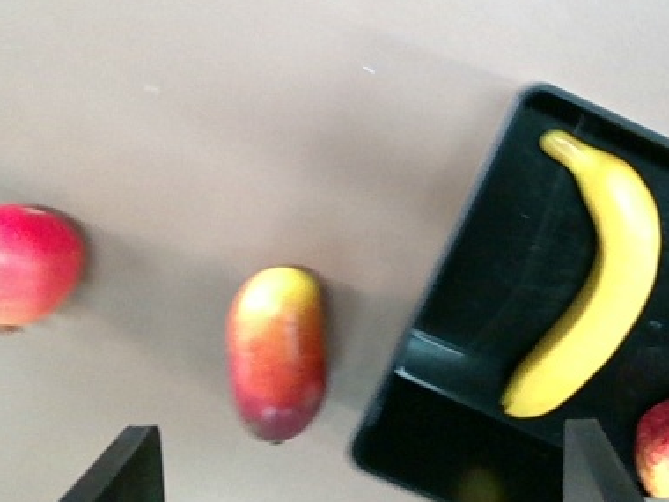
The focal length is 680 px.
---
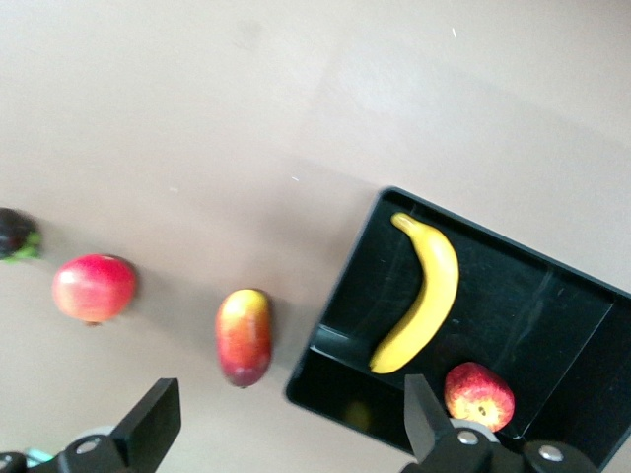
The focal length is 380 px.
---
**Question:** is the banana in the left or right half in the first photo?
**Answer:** right

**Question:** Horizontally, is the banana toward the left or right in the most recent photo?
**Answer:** right

